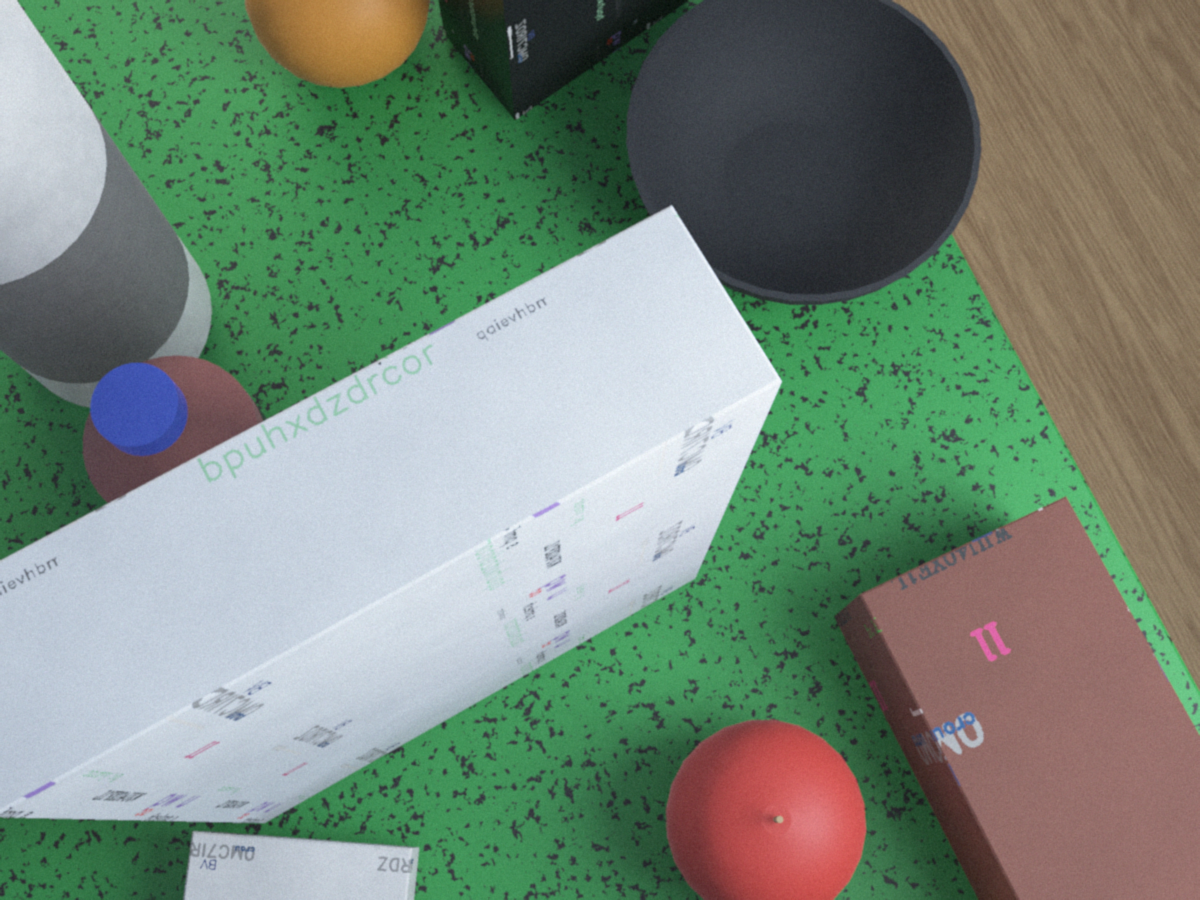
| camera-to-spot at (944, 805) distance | 60.7 cm |
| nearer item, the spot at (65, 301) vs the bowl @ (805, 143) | the spot at (65, 301) |
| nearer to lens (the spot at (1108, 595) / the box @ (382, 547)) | the box @ (382, 547) |
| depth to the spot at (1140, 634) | 58.7 cm |
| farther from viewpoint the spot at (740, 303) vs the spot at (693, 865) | the spot at (740, 303) |
